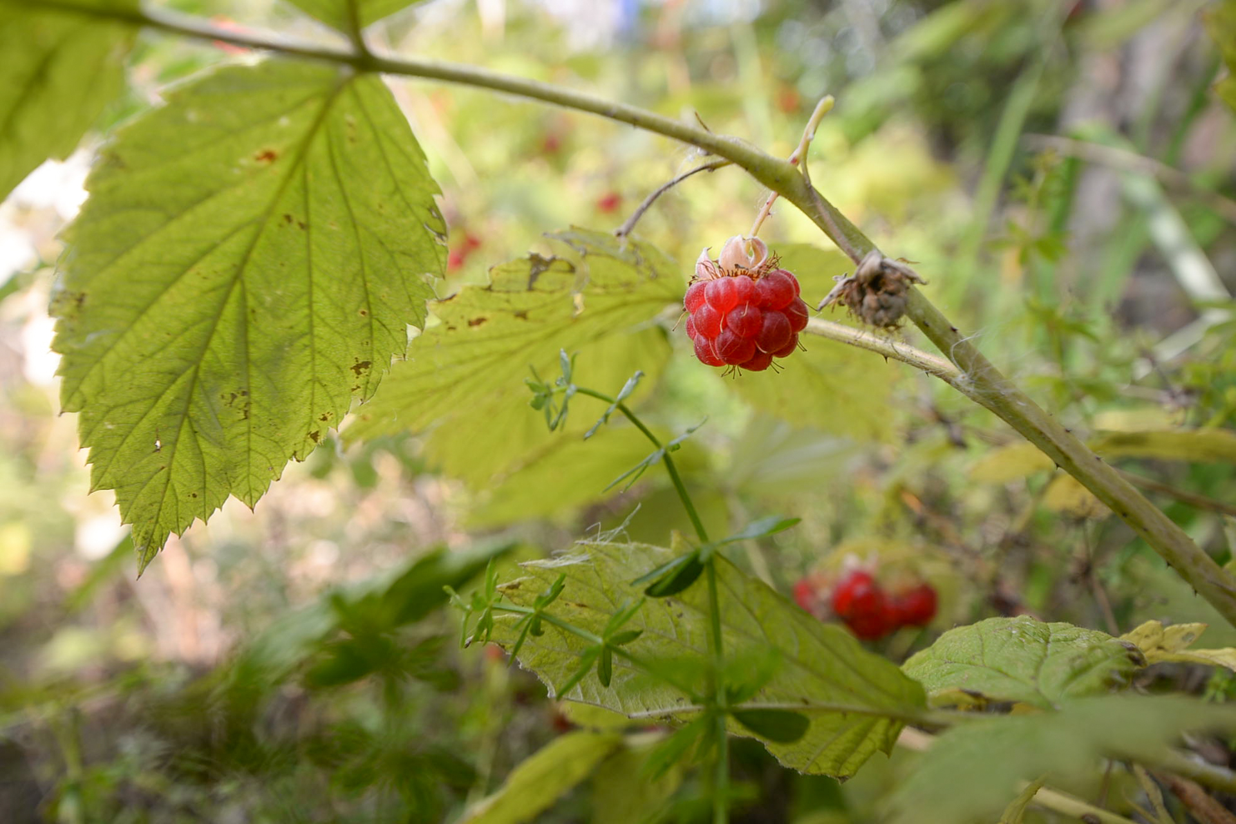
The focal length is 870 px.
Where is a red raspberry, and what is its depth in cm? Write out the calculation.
Location: (743, 308)
Opposite edges: (729, 239), (757, 371)
Apparent span = sqrt((757 - 729)^2 + (371 - 239)^2) = 135 px
Physical span: about 1.6 cm
Depth = focal length * physical span / apparent span = 870 * 1.6 / 135 = 10.3 cm
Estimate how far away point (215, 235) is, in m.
0.103
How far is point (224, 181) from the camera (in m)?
0.102
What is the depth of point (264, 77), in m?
0.102
